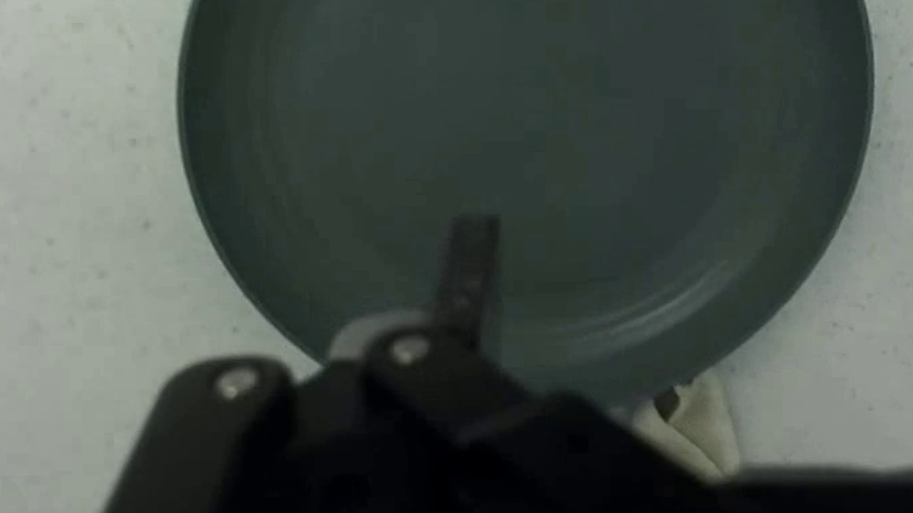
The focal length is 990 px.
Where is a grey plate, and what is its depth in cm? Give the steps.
Location: (528, 27)
Edges: (190, 20), (869, 122)
Size in pixels = √((869 − 190)² + (122 − 20)²) = 687 px
Real size ≈ 25.5 cm
Depth = focal length × real size ÷ size in pixels = 990 × 25.5 ÷ 687 = 36.7 cm
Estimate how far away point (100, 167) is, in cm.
38.2
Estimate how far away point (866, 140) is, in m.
0.386
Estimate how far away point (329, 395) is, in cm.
11.5
